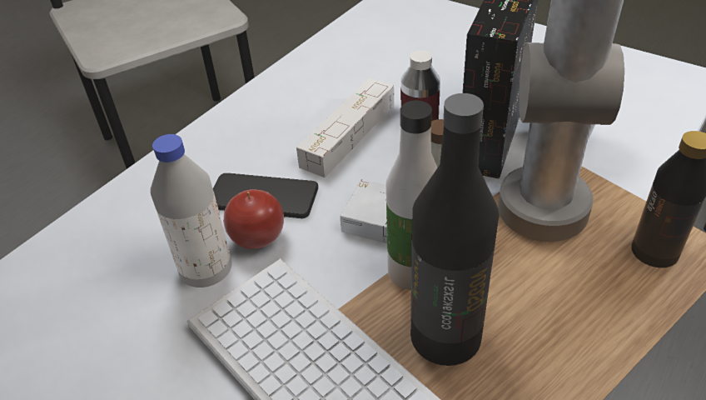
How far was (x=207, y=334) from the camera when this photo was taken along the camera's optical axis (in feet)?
2.341

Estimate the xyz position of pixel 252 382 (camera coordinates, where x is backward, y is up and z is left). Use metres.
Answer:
(-0.668, -0.184, 0.101)

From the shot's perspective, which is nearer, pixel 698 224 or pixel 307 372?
pixel 307 372

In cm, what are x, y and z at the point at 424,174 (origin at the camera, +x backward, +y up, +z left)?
(-65.6, 2.5, -7.0)

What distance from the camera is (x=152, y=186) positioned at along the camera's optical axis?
2.301 feet

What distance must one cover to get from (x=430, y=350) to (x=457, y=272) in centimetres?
12.9

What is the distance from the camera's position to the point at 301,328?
71.3cm

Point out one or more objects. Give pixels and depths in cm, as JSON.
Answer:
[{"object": "phone", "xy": [284, 189], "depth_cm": 88.8}, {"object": "box", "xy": [497, 73], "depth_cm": 78.8}, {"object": "bottle", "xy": [673, 204], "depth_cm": 70.2}]

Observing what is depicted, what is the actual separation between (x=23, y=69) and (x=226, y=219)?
2083 millimetres

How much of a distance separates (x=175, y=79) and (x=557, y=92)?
1.939 metres

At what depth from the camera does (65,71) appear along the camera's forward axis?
2.469 m

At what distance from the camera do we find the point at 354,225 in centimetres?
81.8

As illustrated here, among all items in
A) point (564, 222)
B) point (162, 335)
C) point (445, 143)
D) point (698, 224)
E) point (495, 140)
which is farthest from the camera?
point (698, 224)

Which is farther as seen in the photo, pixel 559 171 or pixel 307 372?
pixel 559 171

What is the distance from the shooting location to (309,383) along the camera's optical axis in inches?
26.11

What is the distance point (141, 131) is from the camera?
2.170 meters

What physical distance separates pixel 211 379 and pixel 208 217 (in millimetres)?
171

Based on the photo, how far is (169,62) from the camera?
247.9 centimetres
